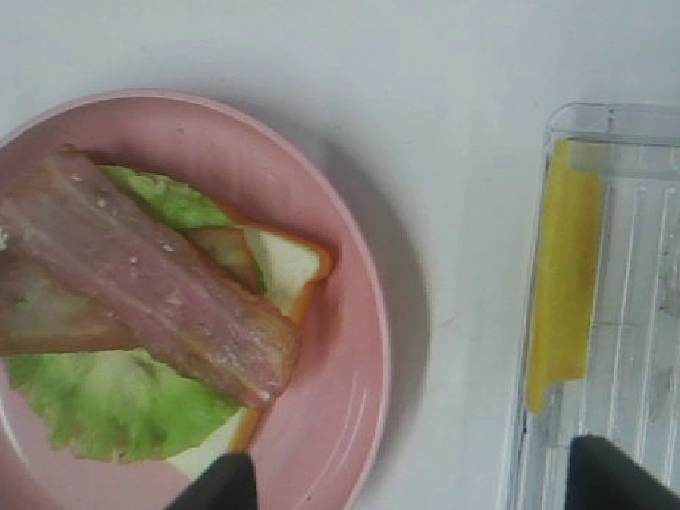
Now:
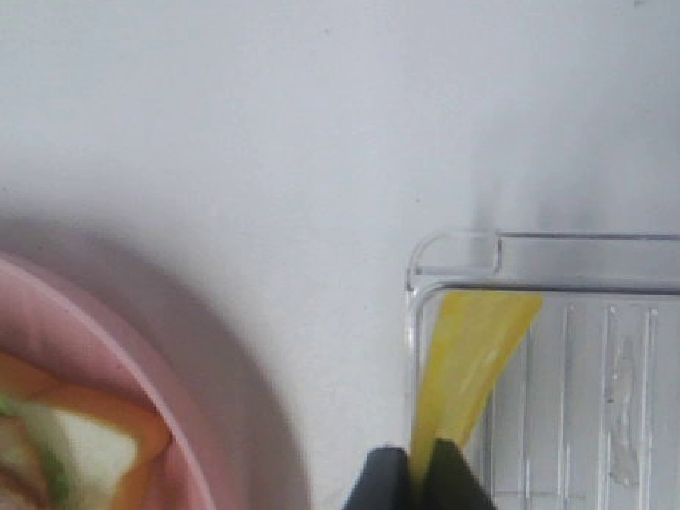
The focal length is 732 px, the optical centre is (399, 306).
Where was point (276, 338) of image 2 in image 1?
[416, 200]
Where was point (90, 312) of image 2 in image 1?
[300, 156]
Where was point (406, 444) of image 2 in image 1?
[508, 283]
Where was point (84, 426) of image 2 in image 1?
[281, 245]
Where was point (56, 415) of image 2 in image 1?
[261, 235]
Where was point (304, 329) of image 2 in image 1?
[438, 194]
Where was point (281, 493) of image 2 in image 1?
[409, 317]
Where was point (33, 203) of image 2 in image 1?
[239, 89]
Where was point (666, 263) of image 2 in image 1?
out of view
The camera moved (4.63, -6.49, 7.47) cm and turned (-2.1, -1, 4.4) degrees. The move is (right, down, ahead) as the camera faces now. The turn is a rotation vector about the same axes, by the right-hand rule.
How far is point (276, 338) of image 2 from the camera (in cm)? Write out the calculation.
In image 1: (416, 200)
Lens distortion: small
With the camera's turn undone = (416, 200) rotated by (2.1, 1, -4.4) degrees = (420, 171)
Shift in y = 171 − 338 = -167 px
Pixels from centre = 171 − 306 = -135 px
Depth = (focal length × move down − pixels from centre × move ahead) ÷ shift = (732 × (-6.49) − (-135) × 7.47) ÷ (-167) = (-4750.68 − (-1008.45)) ÷ (-167) = -3742.23 ÷ (-167) = 22.4 cm
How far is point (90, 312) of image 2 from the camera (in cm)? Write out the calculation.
In image 1: (300, 156)
Lens distortion: small
With the camera's turn undone = (300, 156) rotated by (2.1, 1, -4.4) degrees = (300, 136)
Shift in x = 300 − 90 = 210 px
Pixels from centre = 300 − 399 = -99 px
Depth = (focal length × move right − pixels from centre × move ahead) ÷ shift = (732 × 4.63 − (-99) × 7.47) ÷ 210 = (3389.16 − (-739.53)) ÷ 210 = 4128.69 ÷ 210 = 19.7 cm
